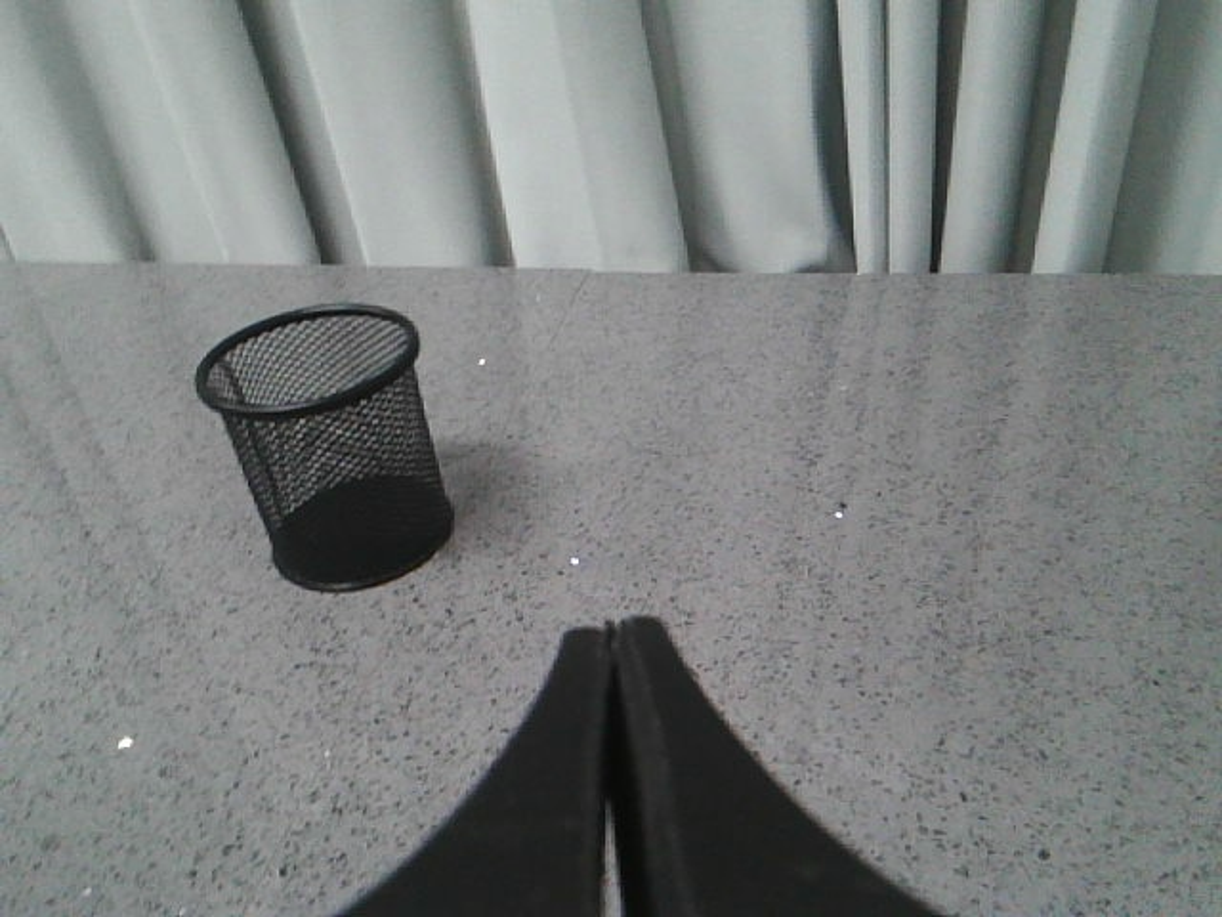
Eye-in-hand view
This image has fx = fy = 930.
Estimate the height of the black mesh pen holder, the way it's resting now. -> ~92 mm
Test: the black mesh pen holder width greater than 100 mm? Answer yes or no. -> no
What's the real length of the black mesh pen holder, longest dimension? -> ~126 mm
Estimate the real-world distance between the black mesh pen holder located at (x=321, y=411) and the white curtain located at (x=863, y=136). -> ~415 mm
